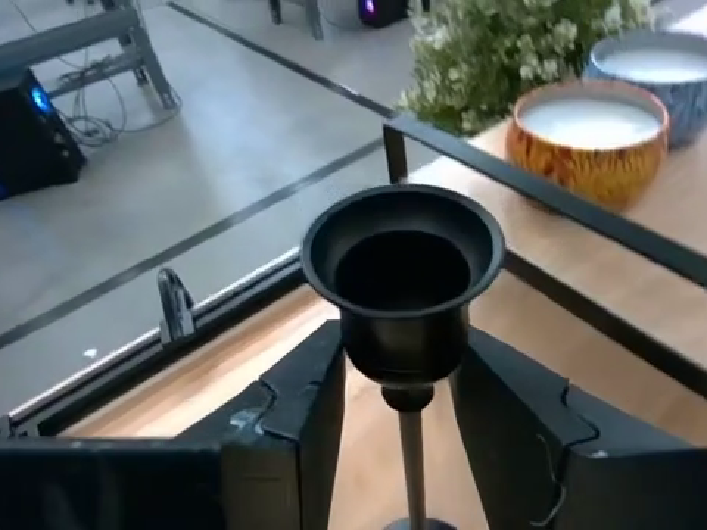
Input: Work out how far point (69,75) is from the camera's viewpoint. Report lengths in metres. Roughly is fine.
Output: Roughly 2.5 metres
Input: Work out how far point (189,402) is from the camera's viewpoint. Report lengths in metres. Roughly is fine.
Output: Roughly 0.3 metres
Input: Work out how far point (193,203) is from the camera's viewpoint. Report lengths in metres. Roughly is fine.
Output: Roughly 2.0 metres
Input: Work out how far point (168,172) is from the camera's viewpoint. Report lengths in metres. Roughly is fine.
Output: Roughly 2.2 metres
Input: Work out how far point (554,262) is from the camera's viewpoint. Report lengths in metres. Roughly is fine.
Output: Roughly 0.2 metres
